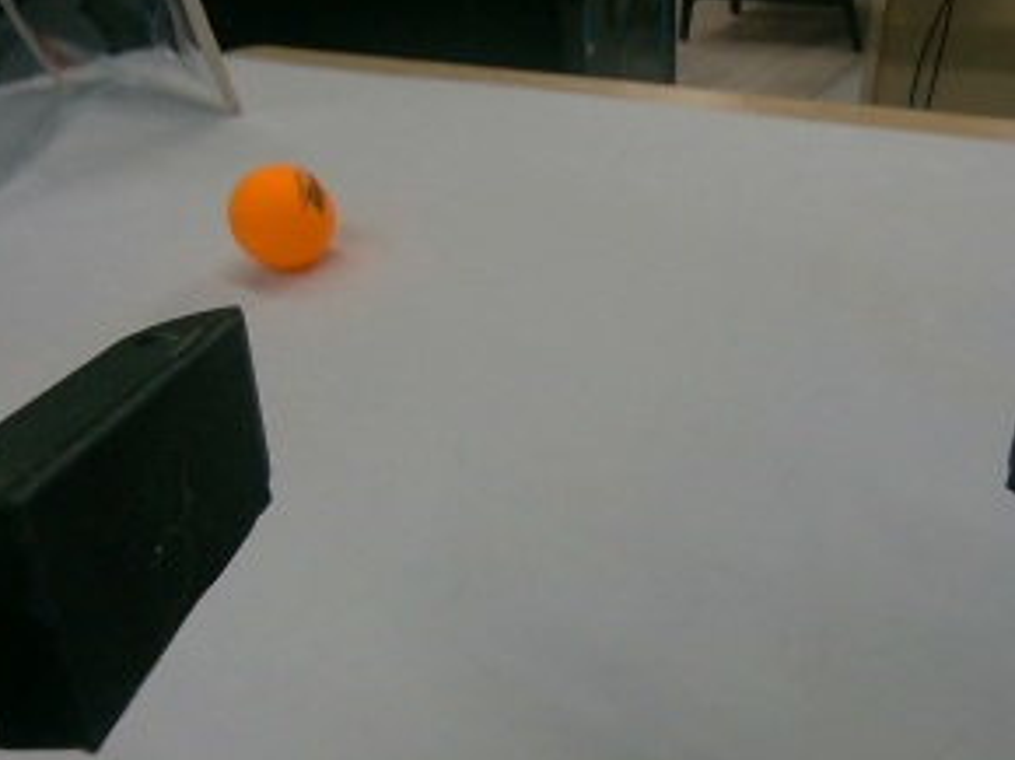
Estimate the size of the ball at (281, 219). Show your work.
Actual size ~ 4.2 cm
Edges: (281, 162), (281, 271)
Size in the image = 271 - 162 = 109 px
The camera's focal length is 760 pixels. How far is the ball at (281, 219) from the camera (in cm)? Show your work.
Depth = focal length * actual size / size in the image = 760 * 4.2 / 109 = 29.3 cm
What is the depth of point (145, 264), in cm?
32.1
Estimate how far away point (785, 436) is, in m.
0.207
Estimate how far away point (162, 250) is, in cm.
33.3
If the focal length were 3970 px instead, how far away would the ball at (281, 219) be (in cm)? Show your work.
Depth = focal length * actual size / size in the image = 3970 * 4.2 / 109 = 153.0 cm
